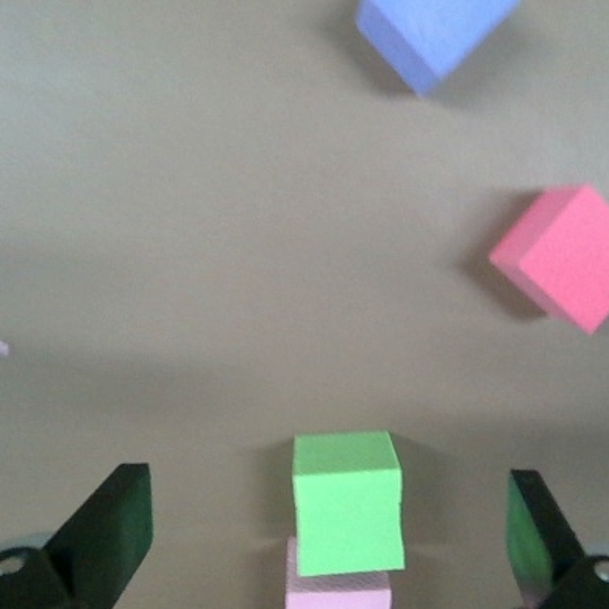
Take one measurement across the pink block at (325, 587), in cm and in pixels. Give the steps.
Physical size ~ 5.9 cm
Endpoints: (286, 587), (391, 587)
Apparent size = 391 - 286 = 105 px
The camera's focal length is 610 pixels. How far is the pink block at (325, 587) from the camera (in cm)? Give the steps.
Depth = focal length * physical size / apparent size = 610 * 5.9 / 105 = 34.3 cm
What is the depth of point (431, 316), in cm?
38.9
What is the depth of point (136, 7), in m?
0.353
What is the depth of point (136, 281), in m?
0.368
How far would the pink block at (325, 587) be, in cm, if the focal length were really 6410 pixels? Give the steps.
Depth = focal length * physical size / apparent size = 6410 * 5.9 / 105 = 360.2 cm
